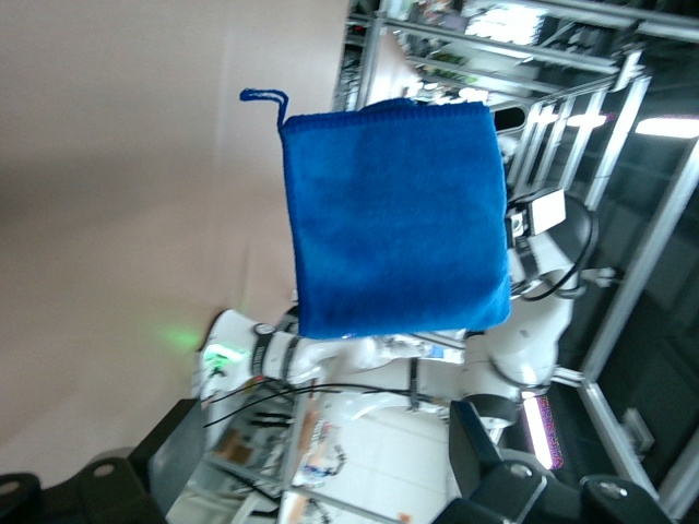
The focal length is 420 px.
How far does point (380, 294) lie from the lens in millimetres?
213

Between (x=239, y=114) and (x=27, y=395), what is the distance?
576 mm

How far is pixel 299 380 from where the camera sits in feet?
3.013

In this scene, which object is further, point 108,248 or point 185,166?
point 185,166

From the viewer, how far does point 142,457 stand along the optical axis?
0.115m

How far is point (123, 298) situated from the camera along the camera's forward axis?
2.095 ft

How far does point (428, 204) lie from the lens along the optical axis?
208mm

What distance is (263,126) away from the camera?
93.4 centimetres

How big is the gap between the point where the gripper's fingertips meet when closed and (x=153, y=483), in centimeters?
6.6

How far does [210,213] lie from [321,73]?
635 mm

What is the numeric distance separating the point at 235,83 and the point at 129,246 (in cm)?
36.1

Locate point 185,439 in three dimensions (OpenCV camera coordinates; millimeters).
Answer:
(-54, 55, 134)

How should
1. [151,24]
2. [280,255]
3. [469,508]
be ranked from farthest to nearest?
1. [280,255]
2. [151,24]
3. [469,508]

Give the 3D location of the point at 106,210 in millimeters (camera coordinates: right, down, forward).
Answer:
(-326, -75, 557)

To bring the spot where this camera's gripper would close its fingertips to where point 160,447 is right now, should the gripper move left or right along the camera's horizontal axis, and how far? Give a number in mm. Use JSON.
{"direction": "left", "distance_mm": 44}

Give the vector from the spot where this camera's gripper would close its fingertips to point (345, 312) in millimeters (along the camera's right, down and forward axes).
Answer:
(7, -39, 51)

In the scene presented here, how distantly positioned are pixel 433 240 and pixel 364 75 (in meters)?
1.667

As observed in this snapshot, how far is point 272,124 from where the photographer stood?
0.979m

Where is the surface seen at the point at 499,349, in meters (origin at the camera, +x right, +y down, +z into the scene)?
(0.232, 0.132, 0.668)

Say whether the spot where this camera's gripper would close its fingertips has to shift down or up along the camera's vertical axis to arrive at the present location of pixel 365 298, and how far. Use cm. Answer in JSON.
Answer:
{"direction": "up", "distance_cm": 4.6}

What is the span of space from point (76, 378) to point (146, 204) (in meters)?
0.264

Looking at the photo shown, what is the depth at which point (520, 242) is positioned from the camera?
0.496 m

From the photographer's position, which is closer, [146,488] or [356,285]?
[146,488]

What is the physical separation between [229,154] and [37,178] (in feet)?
1.334

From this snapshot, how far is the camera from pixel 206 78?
0.687m

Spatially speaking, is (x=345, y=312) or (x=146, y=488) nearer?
(x=146, y=488)

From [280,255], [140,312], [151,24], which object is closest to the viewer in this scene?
[151,24]
